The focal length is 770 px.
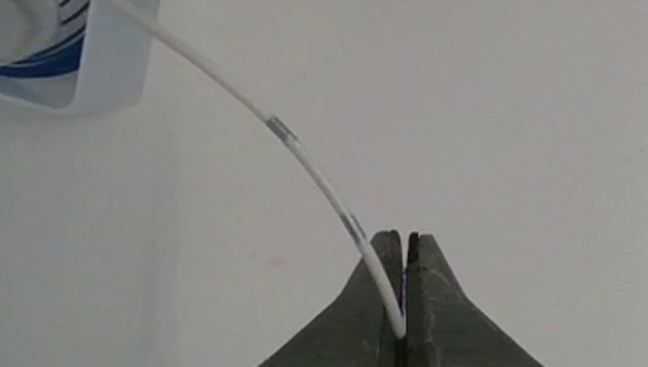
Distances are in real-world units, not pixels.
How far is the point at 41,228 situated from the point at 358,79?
163 millimetres

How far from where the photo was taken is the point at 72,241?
36.8cm

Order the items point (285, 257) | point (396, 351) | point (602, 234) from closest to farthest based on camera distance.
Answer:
point (396, 351), point (602, 234), point (285, 257)

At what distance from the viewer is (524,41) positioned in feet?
1.034

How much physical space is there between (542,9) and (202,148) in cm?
16.1

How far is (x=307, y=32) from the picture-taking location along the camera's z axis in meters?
0.333

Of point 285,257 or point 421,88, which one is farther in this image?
point 285,257

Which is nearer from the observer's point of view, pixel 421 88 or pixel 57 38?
pixel 421 88

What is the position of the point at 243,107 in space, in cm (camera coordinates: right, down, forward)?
(-3.5, -3.4, 34.4)

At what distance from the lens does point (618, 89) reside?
31.0 centimetres

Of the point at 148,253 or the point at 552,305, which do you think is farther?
the point at 148,253

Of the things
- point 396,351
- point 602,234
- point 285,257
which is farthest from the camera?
point 285,257

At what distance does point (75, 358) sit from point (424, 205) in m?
0.180

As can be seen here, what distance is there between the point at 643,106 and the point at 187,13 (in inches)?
7.93

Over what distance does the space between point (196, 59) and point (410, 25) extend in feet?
0.308

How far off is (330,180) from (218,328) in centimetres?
8.7

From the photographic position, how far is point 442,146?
0.328 m

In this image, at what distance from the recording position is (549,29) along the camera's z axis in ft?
1.025

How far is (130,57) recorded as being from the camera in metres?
0.331

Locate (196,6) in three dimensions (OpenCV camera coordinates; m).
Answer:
(-0.055, -0.078, 0.342)

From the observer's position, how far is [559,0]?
0.310 meters

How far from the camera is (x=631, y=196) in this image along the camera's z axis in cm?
31.5

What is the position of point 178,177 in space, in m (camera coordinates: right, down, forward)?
(-0.064, -0.003, 0.354)
